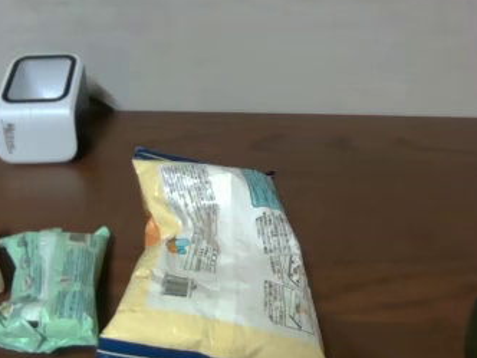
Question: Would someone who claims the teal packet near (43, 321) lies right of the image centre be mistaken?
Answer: yes

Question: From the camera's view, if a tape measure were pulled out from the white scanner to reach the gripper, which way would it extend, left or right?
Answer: right

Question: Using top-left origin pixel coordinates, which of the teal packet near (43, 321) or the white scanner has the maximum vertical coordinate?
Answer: the teal packet

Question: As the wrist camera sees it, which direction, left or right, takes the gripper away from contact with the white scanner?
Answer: right

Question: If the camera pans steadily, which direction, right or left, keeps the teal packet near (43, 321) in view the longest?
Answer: left

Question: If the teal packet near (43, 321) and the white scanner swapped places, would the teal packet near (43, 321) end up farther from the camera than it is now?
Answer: yes

